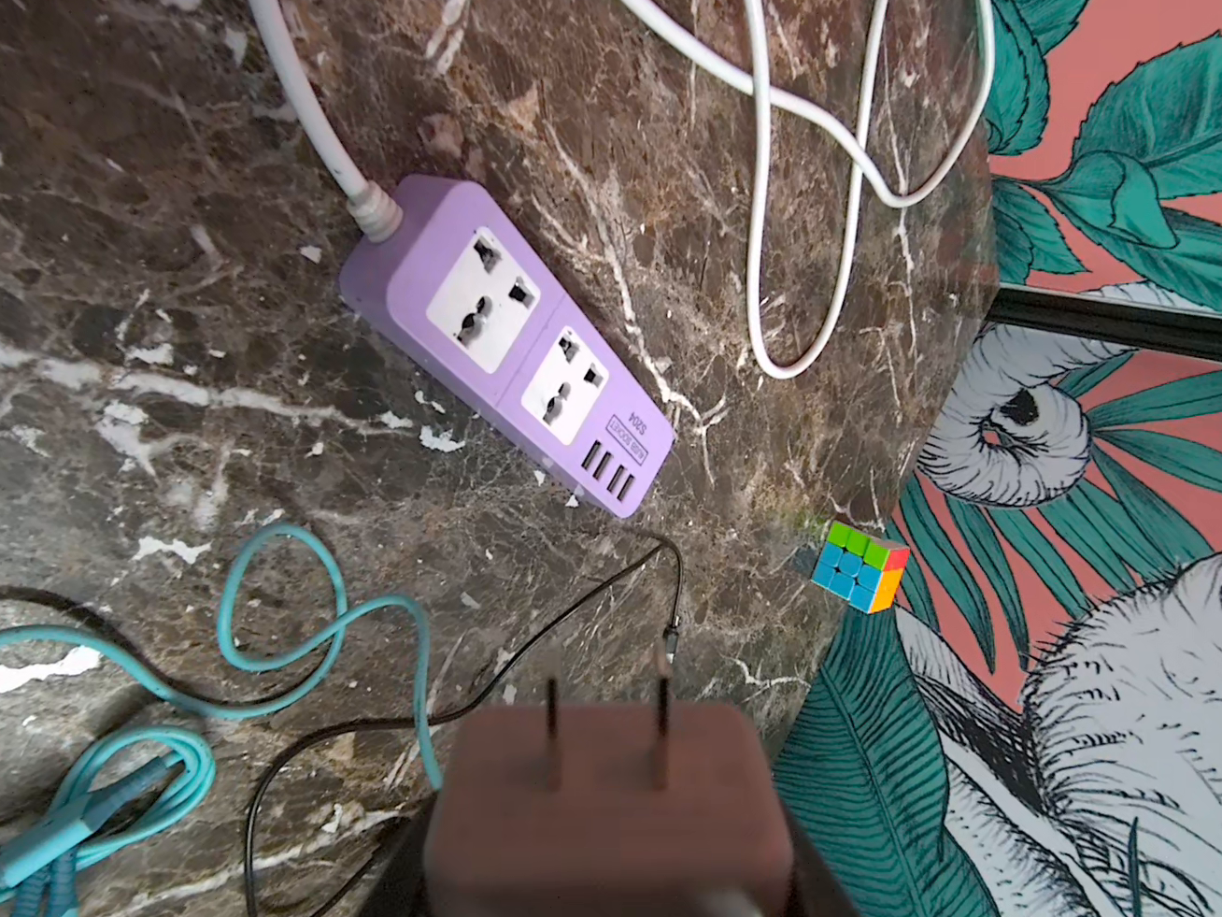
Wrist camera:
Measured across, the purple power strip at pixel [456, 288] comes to 5.2 centimetres.
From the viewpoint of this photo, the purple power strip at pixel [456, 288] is 19.9 centimetres away.
